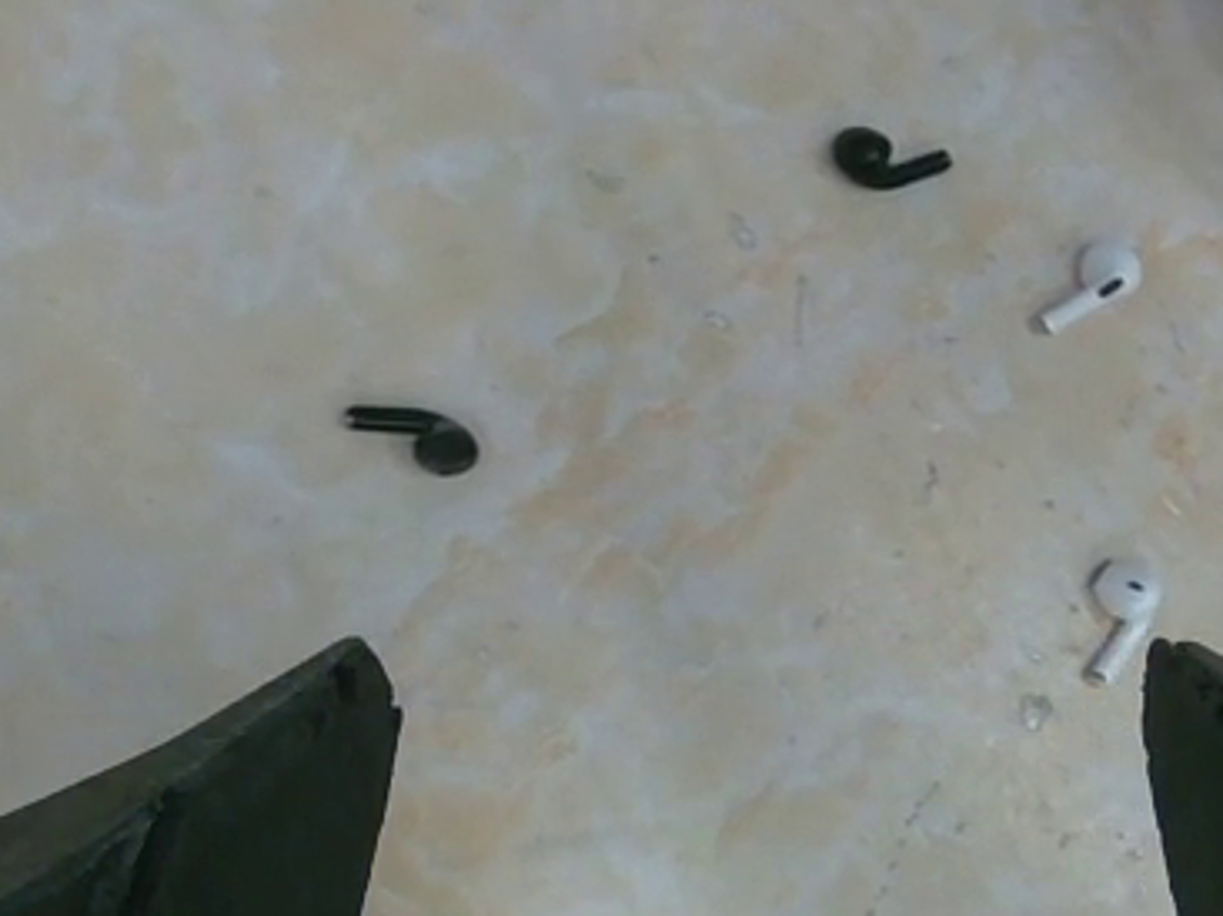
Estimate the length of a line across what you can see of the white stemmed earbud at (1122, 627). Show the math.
True size ≈ 3.1 cm
Endpoints: (1120, 671), (1128, 555)
Apparent size = √((1128 − 1120)² + (671 − 555)²) = 116 px
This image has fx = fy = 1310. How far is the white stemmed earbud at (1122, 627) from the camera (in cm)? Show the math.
Depth = focal length × true size / apparent size = 1310 × 3.1 / 116 = 35.0 cm
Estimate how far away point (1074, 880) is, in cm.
33.5
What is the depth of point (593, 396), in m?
0.326
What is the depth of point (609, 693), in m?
0.317
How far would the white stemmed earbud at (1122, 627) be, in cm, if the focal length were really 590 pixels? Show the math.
Depth = focal length × true size / apparent size = 590 × 3.1 / 116 = 15.8 cm
